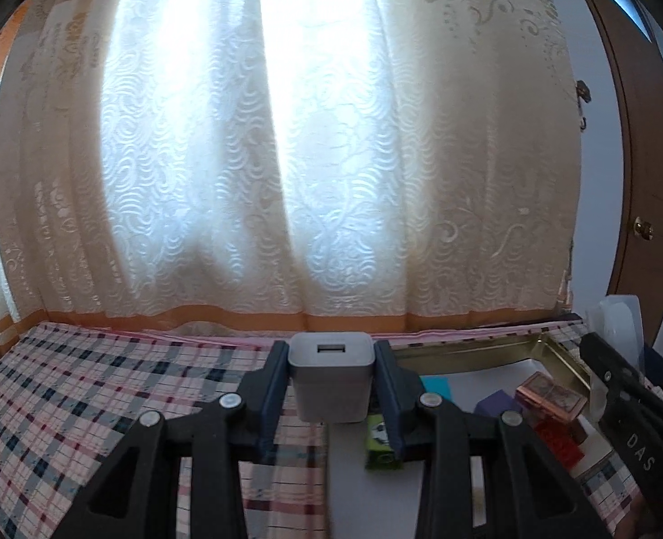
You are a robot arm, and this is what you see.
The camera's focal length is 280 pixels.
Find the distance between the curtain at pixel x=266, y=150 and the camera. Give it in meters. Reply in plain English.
0.288 m, roughly.
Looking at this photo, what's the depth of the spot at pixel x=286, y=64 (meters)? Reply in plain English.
That's 0.258 m.
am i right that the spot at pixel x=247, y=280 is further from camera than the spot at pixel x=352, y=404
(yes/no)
yes
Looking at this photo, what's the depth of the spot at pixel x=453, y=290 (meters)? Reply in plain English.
0.372 m.
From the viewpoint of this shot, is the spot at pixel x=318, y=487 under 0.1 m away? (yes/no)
no
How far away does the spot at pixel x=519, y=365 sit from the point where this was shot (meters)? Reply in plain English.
I'd say 0.285 m.
